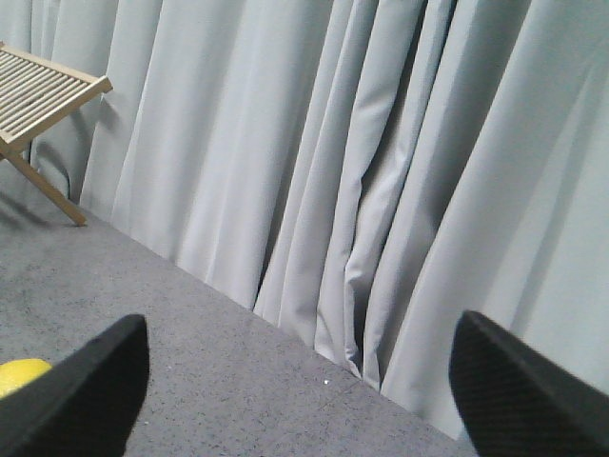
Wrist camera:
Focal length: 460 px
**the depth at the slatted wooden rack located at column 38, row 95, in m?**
Roughly 0.834 m.

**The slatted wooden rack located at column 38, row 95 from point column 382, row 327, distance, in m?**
Roughly 0.715 m.

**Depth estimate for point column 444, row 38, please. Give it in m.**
Roughly 0.541 m.

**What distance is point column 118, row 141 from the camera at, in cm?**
Roughly 89.2 cm.

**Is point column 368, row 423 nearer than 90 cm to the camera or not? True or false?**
True.

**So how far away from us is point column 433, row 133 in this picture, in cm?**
Roughly 53.8 cm.

